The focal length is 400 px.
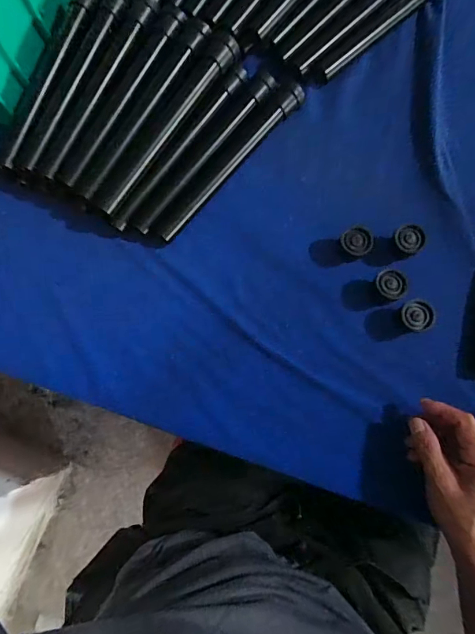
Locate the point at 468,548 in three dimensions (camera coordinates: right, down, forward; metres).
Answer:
(0.210, 0.210, 0.363)

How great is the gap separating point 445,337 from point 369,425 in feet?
0.414

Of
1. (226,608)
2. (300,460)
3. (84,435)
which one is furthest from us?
(84,435)

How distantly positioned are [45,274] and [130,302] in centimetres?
10.8

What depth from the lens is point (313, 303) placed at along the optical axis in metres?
0.457

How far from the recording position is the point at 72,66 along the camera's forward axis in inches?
18.44

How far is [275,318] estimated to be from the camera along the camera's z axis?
45.9cm

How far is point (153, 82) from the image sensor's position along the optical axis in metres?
0.466

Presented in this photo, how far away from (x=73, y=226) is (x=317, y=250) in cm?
28.8

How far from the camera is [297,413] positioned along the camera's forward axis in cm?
44.8

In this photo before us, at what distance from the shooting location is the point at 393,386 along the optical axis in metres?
0.437

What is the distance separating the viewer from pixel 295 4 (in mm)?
496

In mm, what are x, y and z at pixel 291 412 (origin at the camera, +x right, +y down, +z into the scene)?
(61, 107, 449)

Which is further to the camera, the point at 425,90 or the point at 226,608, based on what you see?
the point at 425,90

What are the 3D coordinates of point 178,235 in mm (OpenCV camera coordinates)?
(-68, -95, 466)

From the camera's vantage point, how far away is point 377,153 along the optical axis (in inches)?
19.24

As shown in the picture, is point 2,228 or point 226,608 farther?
point 2,228

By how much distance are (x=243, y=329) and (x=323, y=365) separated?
99 millimetres

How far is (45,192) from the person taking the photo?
46.5 centimetres

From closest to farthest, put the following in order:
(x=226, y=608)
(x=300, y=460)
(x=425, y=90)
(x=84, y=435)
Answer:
(x=226, y=608)
(x=300, y=460)
(x=425, y=90)
(x=84, y=435)

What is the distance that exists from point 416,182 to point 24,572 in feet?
4.028

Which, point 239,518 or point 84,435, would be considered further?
point 84,435

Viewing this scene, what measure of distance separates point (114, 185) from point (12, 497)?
709 millimetres
